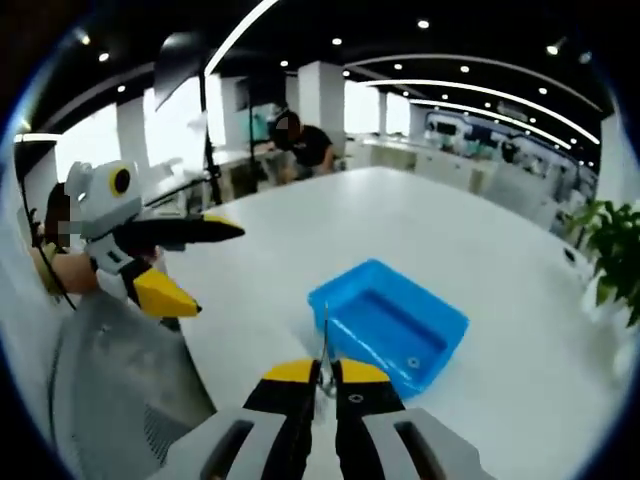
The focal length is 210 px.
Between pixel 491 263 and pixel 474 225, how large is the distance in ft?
0.699

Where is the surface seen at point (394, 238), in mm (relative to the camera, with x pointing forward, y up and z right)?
(464, 42, 163)

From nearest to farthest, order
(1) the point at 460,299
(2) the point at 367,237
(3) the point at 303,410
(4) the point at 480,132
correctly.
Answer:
(3) the point at 303,410 → (1) the point at 460,299 → (2) the point at 367,237 → (4) the point at 480,132

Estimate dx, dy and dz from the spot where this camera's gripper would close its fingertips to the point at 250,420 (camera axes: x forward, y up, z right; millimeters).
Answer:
(-79, 13, -26)

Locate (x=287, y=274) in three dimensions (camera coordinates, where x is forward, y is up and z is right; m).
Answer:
(0.368, -0.031, -0.063)

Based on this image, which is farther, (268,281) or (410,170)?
(410,170)

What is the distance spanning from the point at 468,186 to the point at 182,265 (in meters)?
2.713

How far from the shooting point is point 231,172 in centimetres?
245.8

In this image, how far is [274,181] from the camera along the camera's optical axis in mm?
2186

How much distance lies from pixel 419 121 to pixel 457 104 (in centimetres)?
138.6

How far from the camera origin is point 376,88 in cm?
421.3

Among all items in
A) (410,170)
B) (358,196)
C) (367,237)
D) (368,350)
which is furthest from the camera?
(410,170)

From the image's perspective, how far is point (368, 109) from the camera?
4.430 metres

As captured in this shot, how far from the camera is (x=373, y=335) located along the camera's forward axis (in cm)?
25.6

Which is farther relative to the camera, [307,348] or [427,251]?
[427,251]

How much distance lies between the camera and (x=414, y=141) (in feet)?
14.519

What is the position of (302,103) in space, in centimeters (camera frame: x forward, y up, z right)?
(336.7, 302.3, -40.9)

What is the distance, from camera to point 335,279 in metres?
0.272

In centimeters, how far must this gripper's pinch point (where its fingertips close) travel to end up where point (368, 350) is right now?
8.2

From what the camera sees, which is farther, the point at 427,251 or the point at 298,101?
the point at 298,101

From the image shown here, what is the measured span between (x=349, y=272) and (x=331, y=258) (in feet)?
0.403

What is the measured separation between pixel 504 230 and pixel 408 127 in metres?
6.307

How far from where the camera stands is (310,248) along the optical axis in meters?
0.435

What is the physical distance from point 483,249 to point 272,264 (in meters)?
0.500

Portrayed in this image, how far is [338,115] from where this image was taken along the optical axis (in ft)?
11.306

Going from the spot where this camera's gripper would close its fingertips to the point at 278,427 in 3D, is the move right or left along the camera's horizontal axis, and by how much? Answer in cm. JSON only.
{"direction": "left", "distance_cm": 1.7}

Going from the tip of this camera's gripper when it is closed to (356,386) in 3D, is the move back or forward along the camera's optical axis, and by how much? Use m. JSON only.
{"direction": "back", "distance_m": 0.052}
